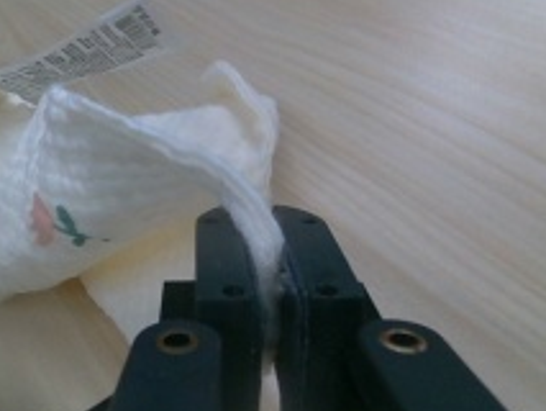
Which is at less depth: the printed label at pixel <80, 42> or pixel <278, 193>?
pixel <278, 193>
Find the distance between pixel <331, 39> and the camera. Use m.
0.315 metres
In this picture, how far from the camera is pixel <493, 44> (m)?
0.289 metres
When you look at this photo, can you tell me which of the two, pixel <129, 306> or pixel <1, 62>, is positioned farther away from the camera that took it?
pixel <1, 62>
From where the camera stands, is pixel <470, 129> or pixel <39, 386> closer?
pixel <39, 386>
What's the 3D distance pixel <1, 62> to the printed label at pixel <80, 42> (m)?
0.057 metres
